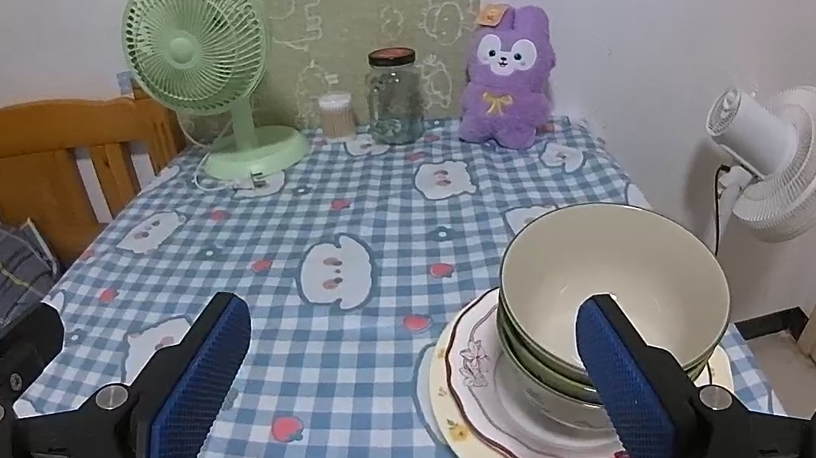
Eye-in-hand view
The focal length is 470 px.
If you subtract the horizontal image position of the jar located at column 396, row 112 from that of the white fan, measured from the left edge, is the result positive? Answer: yes
Turn this photo 90° to the right: does the white fan end up above or below the jar? Answer: below
For someone standing behind the camera and looking the same way, is the bowl located at column 575, row 253 to their left or right? Answer: right
